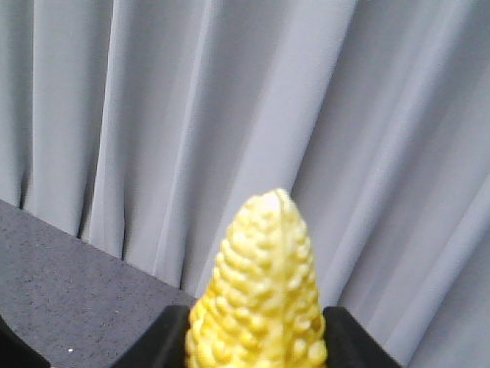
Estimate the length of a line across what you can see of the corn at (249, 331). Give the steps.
Physical span ≈ 3.0 cm
Opposite edges: (189, 331), (323, 331)
Apparent span = 323 - 189 = 134 px
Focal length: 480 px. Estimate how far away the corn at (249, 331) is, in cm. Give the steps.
Distance from the camera = focal length × physical span / apparent span = 480 × 3.0 / 134 = 10.7 cm
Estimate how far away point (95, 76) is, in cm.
69.8
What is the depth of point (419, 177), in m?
0.61
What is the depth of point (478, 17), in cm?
49.6
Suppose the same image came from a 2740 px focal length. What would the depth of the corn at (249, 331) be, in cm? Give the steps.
Distance from the camera = focal length × physical span / apparent span = 2740 × 3.0 / 134 = 61.3 cm
